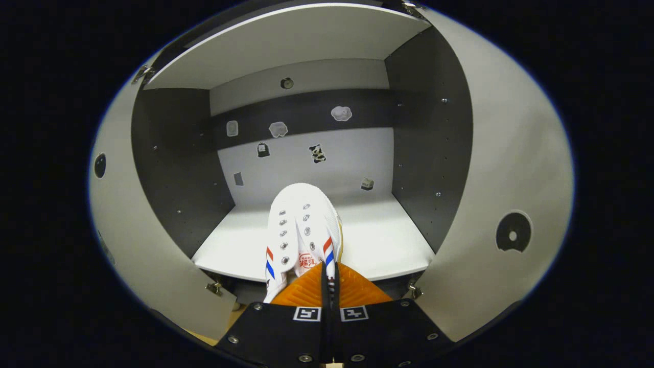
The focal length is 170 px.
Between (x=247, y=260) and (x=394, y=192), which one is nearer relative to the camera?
(x=247, y=260)

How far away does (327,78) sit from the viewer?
0.356m

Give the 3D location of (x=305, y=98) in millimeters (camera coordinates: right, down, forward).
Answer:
(-62, -280, 385)

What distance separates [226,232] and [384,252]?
43.0 centimetres

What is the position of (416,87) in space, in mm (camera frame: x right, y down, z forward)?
(160, -207, 208)

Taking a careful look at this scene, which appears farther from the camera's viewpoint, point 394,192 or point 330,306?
point 394,192

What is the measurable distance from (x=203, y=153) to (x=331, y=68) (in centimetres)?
45.6

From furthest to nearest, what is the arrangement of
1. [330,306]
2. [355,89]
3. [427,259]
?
1. [355,89]
2. [427,259]
3. [330,306]

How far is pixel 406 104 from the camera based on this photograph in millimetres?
273

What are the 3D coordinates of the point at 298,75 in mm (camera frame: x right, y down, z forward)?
(-84, -358, 345)

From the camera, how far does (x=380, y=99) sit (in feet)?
1.251

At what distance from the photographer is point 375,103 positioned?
38.9cm

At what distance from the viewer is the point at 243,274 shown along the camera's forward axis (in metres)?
0.262

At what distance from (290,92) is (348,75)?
17.4 cm

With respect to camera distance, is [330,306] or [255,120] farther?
[255,120]

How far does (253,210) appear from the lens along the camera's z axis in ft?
1.681

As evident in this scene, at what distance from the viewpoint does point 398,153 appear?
0.410 metres

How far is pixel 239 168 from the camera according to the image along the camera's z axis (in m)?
0.474

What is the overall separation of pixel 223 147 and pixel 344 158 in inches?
15.39

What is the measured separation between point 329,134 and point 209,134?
37.1 cm

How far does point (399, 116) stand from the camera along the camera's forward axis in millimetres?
332

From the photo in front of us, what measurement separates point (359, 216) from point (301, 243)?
0.315m

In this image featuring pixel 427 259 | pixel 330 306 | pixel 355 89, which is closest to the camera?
pixel 330 306
